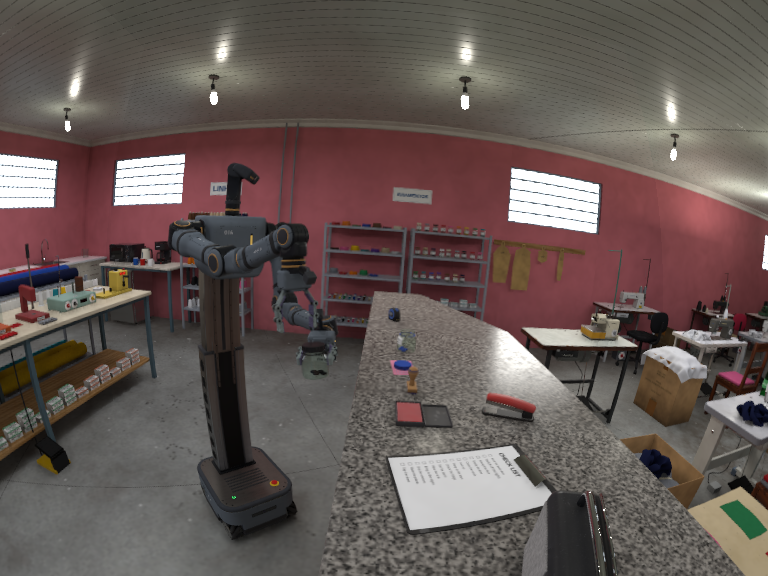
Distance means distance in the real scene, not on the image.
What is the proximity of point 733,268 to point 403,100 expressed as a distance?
6.90 meters

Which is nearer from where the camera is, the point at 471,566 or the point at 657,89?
the point at 471,566

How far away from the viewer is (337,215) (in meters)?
4.51

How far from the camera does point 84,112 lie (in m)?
2.91

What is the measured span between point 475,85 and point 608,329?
244.6cm

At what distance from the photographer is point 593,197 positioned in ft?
14.64

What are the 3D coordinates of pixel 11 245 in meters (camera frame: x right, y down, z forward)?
(-5.189, -0.592, 2.955)

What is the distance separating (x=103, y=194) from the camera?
4.45m

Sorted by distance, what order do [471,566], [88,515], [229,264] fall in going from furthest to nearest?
[88,515] → [229,264] → [471,566]

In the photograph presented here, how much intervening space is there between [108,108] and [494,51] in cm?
424.7

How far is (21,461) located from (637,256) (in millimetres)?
7339

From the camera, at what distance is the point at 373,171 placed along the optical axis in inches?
173.35

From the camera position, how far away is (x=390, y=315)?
182.1 cm

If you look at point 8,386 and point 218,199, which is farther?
point 218,199

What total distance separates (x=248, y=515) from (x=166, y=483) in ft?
2.35

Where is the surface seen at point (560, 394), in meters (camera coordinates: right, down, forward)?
(0.575, 0.347, 1.025)

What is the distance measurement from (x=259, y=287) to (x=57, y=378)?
2.94 metres

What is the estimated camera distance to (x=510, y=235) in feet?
14.84

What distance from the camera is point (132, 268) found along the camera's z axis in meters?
4.07

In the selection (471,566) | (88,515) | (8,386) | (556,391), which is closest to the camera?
(471,566)

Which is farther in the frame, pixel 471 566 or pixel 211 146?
pixel 211 146

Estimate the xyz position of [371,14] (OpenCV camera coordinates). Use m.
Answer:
(-0.078, -1.714, 1.766)

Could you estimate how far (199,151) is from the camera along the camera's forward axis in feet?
14.28
